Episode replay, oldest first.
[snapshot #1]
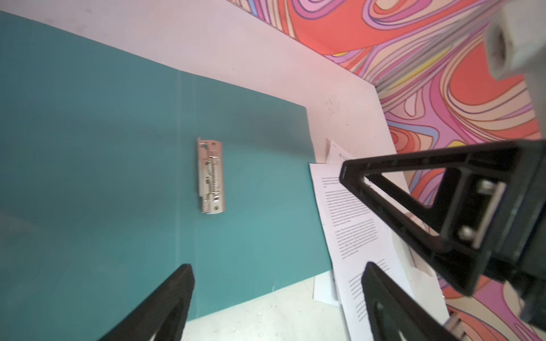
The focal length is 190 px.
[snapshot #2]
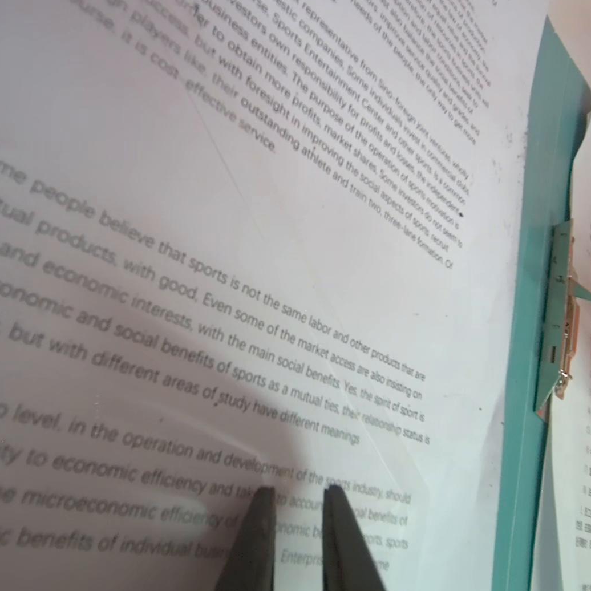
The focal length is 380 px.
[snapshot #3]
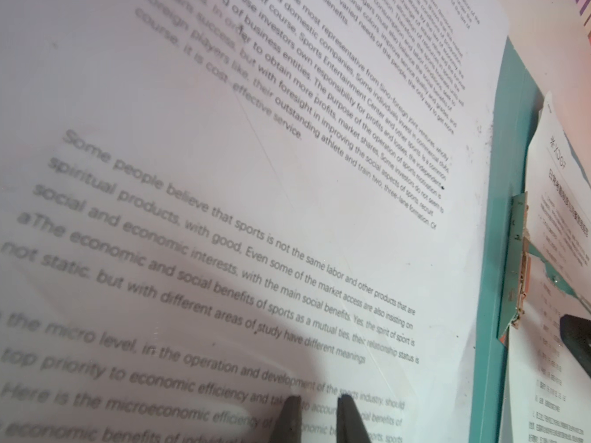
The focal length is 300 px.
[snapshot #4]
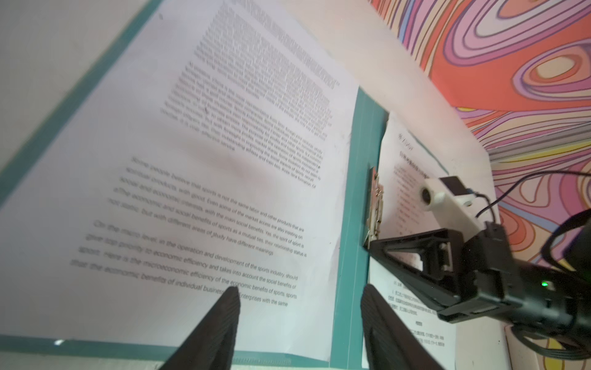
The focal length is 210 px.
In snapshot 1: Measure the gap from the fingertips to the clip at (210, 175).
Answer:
It's 193 mm.
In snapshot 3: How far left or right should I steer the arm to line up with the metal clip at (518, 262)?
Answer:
138 mm to the right, approximately.
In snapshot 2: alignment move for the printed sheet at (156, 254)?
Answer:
The move is 29 mm to the left and 56 mm up.
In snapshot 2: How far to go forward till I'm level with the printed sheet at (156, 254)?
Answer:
Something like 20 mm.
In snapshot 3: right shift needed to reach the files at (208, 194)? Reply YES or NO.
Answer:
NO
